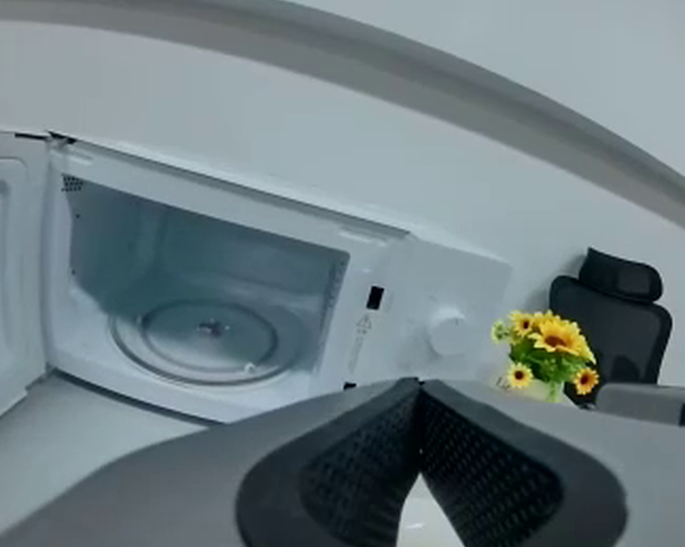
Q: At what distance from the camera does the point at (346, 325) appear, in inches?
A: Close to 12in.
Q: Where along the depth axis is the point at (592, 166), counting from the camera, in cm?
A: The depth is 95cm.
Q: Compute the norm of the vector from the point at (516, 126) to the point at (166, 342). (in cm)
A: Just about 115cm.
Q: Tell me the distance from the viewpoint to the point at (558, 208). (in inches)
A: Somewhere near 39in.
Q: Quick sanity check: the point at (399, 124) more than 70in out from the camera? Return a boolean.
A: False
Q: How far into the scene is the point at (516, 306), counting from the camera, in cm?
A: I'd say 111cm.
